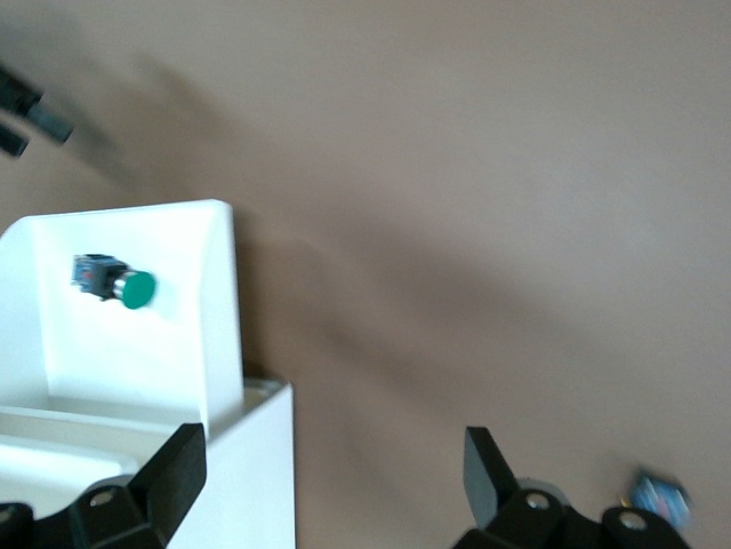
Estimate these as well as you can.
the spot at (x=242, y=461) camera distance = 15.9 inches.
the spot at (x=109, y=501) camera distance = 4.2 inches.
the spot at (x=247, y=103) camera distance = 18.7 inches.
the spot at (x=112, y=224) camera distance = 17.5 inches.
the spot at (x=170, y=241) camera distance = 16.7 inches.
